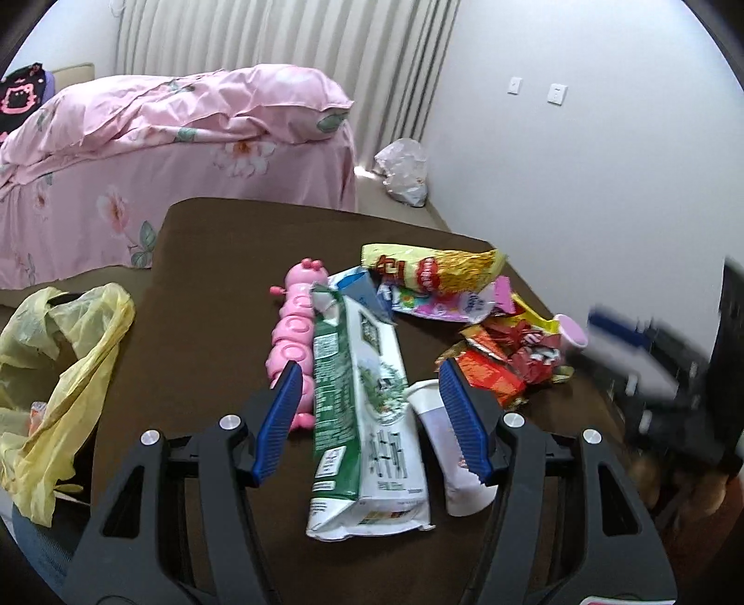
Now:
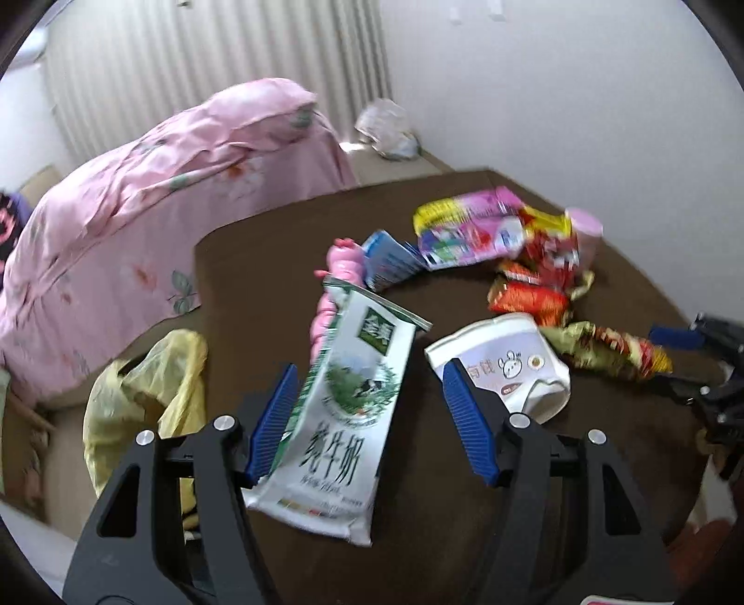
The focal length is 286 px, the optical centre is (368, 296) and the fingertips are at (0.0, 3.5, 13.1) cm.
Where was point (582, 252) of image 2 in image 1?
[559, 354]
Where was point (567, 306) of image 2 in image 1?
[521, 393]
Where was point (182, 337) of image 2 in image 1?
[115, 296]
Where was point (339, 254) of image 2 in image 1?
[302, 275]
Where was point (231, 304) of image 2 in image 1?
[179, 282]
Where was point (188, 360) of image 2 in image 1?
[111, 323]
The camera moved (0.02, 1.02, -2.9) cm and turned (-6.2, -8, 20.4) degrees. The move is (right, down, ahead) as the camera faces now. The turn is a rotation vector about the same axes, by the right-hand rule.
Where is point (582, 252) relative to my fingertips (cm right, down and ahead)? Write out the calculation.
Match in image 1: (559, 354)
Lens distortion: too large to triangulate
Depth ≈ 24.0 cm
Right of the camera ≈ 22.9 cm
Down from the camera ≈ -4.8 cm
Offset = (right, down, depth) - fingertips = (22.9, -4.8, 24.0) - (0.0, 3.5, 13.1) = (22.9, -8.3, 10.9) cm
Between the fingers? no
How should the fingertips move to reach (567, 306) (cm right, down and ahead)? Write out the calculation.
Match in image 1: (521, 393)
Lens distortion: too large to triangulate
Depth ≈ 20.4 cm
Right of the camera ≈ 17.2 cm
Down from the camera ≈ 0.8 cm
Offset = (right, down, depth) - fingertips = (17.2, 0.8, 20.4) - (0.0, 3.5, 13.1) = (17.2, -2.7, 7.3) cm
Between the fingers? no
